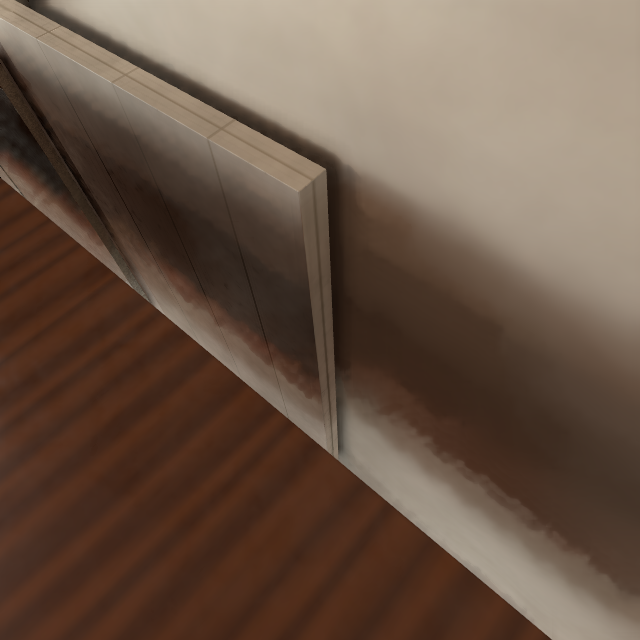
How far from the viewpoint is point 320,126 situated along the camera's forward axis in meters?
0.68

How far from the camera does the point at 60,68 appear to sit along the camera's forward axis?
0.93 m

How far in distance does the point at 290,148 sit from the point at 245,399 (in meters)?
0.46

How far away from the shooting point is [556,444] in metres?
0.83

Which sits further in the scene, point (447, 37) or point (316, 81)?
point (316, 81)

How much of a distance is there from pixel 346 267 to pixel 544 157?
18.36 inches

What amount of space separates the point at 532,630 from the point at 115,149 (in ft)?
3.60

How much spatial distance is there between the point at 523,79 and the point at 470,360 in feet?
1.64

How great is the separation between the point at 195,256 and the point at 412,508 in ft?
4.29

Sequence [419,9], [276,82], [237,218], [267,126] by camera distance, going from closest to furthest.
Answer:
[419,9] < [276,82] < [267,126] < [237,218]

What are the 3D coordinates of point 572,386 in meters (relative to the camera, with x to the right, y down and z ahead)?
(0.376, 0.099, 0.697)

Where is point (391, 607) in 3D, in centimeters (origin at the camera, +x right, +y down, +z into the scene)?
(5.9, 23.7, 38.5)

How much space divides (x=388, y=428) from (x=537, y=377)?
699mm

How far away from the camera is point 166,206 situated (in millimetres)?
1060

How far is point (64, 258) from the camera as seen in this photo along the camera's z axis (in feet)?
1.98

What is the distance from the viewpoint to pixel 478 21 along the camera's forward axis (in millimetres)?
435

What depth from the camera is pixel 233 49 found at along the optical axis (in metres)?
0.69

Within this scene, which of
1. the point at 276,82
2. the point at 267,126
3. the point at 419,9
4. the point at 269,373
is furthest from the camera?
the point at 269,373

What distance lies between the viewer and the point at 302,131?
2.350ft

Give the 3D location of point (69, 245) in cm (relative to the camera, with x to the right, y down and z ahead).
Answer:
(-32.9, -9.8, 61.5)

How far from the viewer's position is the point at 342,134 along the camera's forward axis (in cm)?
66.1

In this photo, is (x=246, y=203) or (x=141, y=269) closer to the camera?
(x=246, y=203)
